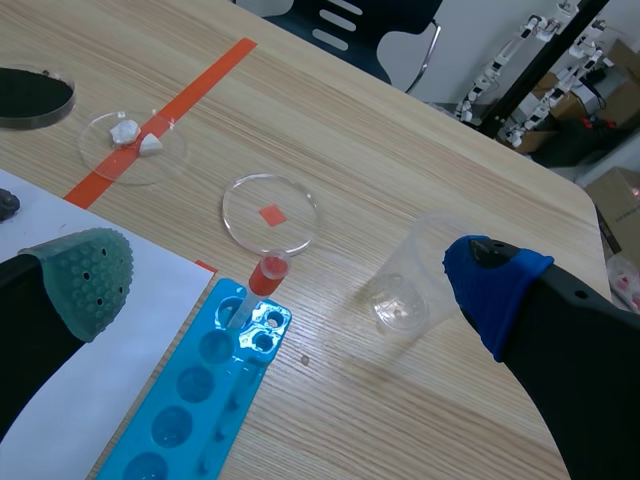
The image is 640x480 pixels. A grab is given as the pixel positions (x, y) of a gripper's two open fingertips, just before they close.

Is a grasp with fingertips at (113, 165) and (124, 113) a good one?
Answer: Yes

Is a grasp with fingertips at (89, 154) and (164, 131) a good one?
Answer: No

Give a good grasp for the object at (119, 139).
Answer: [[117, 116], [133, 162]]

